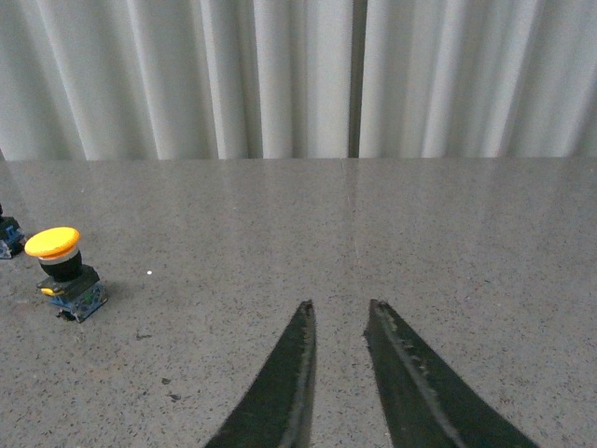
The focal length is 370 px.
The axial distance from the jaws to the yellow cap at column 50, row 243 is 17 cm.
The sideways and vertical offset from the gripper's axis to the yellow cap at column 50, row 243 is 21 cm to the left and 9 cm down.
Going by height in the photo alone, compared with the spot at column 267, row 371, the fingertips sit higher.
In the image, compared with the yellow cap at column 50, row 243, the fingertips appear lower.
